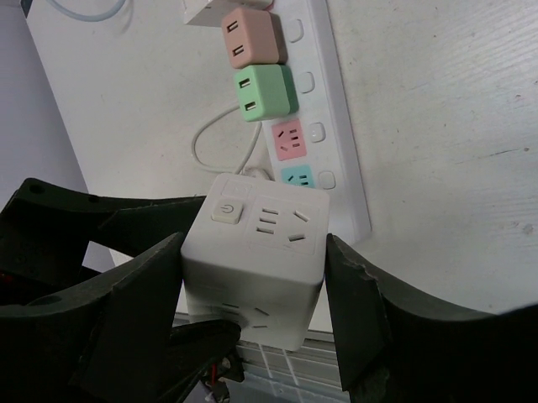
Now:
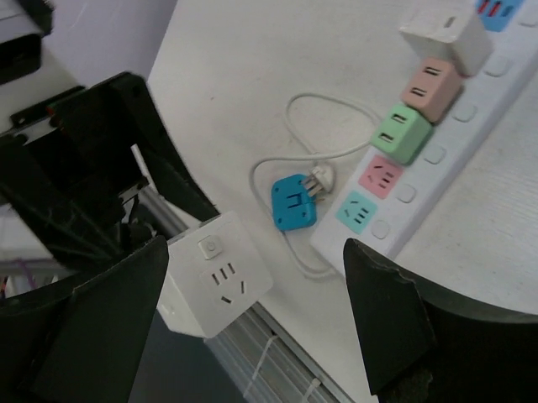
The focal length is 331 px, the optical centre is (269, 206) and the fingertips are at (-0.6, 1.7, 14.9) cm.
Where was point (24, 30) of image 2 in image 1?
out of view
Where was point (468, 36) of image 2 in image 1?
out of view
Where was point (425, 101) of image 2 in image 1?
[248, 51]
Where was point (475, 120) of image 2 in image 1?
[306, 29]
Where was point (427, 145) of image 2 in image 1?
[295, 81]
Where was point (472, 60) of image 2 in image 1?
out of view
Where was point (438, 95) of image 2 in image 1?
[254, 38]
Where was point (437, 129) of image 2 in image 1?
[290, 62]
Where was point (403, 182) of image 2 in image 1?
[306, 126]
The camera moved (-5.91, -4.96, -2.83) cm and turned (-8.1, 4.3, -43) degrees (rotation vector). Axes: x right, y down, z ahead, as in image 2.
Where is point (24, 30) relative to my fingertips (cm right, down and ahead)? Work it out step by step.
In image 1: out of view, so can't triangulate
Estimated depth ≈ 16.5 cm
Right of the camera ≈ -12.4 cm
Down from the camera ≈ -8.9 cm
From the fingertips = (right, down, depth) - fingertips = (-12.4, -8.9, 16.5) - (-0.6, 1.7, 14.9) = (-11.8, -10.6, 1.6) cm
If I closed now, would that point be between the fingertips? no
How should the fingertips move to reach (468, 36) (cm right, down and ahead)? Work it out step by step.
In image 1: out of view, so can't triangulate
Estimated depth ≈ 24.1 cm
Right of the camera ≈ 14.8 cm
Down from the camera ≈ -12.6 cm
From the fingertips = (right, down, depth) - fingertips = (14.8, -12.6, 24.1) - (-0.6, 1.7, 14.9) = (15.4, -14.3, 9.2) cm
If I closed now, would that point be between the fingertips? no
